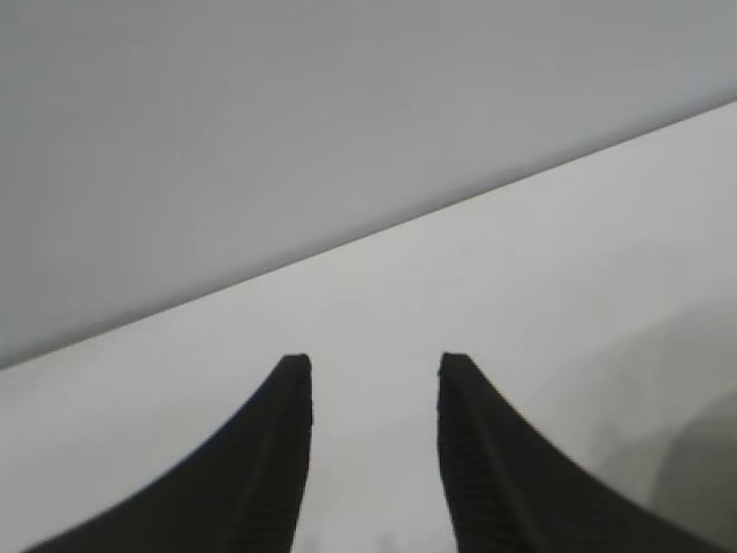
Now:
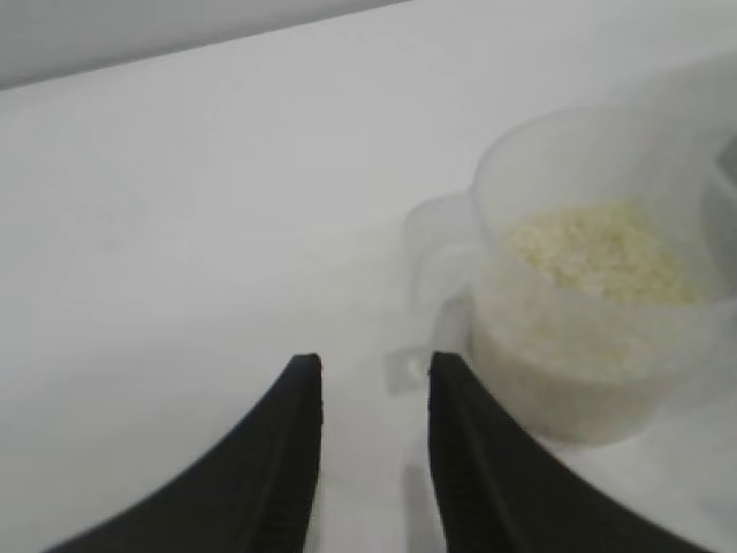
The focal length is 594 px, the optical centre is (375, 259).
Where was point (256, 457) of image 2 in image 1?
on the gripper
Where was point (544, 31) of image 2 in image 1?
[507, 280]
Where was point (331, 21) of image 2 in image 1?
[301, 262]
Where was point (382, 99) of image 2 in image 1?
[358, 382]
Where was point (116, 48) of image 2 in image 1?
[90, 312]
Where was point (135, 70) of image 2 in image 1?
[111, 342]
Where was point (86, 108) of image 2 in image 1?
[67, 398]
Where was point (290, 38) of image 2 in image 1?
[263, 289]
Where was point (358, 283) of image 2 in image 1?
out of view
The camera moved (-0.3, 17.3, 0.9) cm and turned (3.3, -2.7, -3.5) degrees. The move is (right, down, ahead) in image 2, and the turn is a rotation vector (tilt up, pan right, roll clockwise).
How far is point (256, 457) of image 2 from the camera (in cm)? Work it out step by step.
In image 1: it moves with the camera, so can't triangulate
Depth ≈ 8.2 cm
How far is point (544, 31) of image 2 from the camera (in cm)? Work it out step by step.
In image 1: (507, 280)
Lens distortion: small
Corrected for the turn = (507, 280) rotated by (-3.3, 2.7, 3.5) degrees = (535, 324)
Parallax in y = 324 - 31 = 293 px
Pixels from centre = 324 - 259 = 65 px
Depth = (focal length × move down - pixels from centre × move ahead) / parallax = (594 × 17.3 - 65 × 0.9) / 293 = (10276.2 - 58.5) / 293 = 10217.7 / 293 = 34.9 cm
